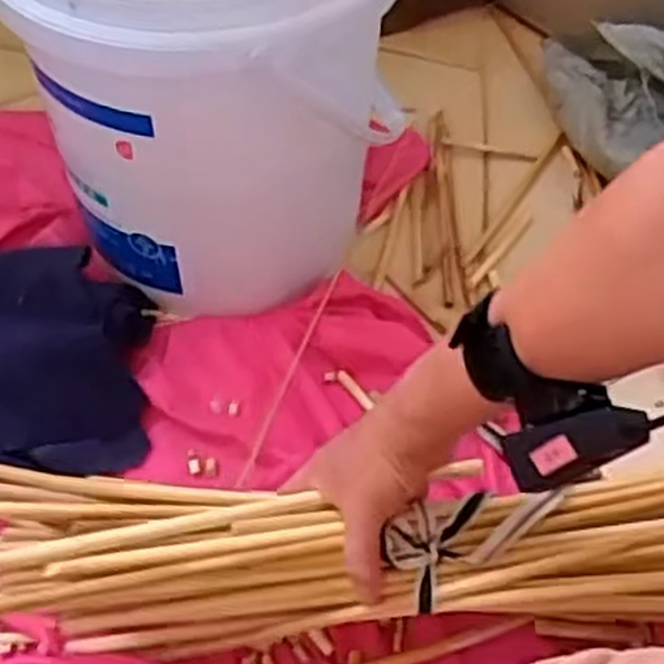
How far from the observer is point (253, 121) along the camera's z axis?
626mm

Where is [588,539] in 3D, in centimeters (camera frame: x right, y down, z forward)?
(15.5, 12.4, 56.8)

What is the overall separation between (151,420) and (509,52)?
1.849 feet

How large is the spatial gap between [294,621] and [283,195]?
314 mm

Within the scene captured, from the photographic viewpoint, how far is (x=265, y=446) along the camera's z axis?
706 mm

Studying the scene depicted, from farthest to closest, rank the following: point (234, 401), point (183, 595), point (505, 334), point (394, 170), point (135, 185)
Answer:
point (394, 170)
point (234, 401)
point (135, 185)
point (183, 595)
point (505, 334)

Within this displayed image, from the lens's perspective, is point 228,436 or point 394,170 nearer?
point 228,436

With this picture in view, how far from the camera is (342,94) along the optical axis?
0.64 m

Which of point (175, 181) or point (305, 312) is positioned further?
point (305, 312)

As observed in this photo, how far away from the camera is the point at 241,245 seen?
0.75 m

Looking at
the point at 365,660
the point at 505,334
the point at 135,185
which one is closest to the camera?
the point at 505,334

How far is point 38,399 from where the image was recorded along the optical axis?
28.12 inches

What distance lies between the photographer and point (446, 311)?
2.612 feet

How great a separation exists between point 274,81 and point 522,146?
399 mm

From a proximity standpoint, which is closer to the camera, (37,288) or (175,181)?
(175,181)

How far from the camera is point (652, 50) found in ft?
2.77

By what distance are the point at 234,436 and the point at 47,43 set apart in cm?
31.4

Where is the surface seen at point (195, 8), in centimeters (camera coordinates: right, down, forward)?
(-8.0, -19.0, 54.0)

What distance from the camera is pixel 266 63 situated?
57.0cm

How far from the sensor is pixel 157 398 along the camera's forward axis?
2.392 ft

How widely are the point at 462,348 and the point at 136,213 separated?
335mm

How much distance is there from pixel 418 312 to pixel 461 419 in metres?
0.29

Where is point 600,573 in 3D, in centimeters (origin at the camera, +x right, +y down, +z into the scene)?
(15.9, 14.2, 55.8)
